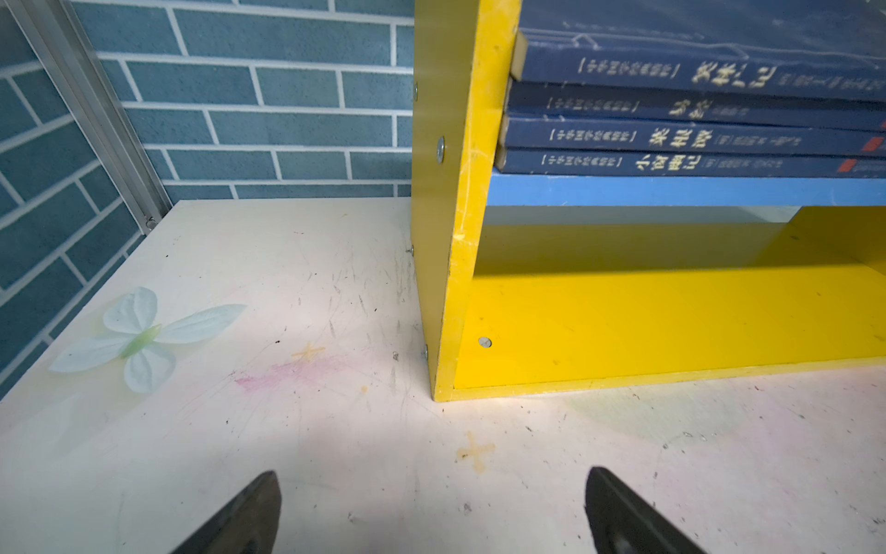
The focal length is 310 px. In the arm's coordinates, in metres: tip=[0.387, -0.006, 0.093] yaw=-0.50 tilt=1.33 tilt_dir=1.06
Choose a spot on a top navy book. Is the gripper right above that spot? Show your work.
Top navy book: pixel (721, 62)
Spot straight below the gripper: below the image
Error right in the image ≈ 0.083 m
Error up in the image ≈ 0.076 m
Image right, in the arm's axes = (cos(yaw), sin(yaw)) = (cos(-0.50), sin(-0.50)) = (0.878, -0.479)
Image up, in the arm's axes = (-sin(yaw), cos(yaw)) = (0.479, 0.878)
Move = error right × image right + error up × image up = 0.083 × (0.878, -0.479) + 0.076 × (0.479, 0.878) = (0.109, 0.027) m
Goal = tip + move = (0.387, -0.006) + (0.109, 0.027) = (0.496, 0.021) m
Length of the move = √(0.109² + 0.027²) = 0.112 m
Lined up (within 0.02 m)? 0.112 ≥ 0.02, so no
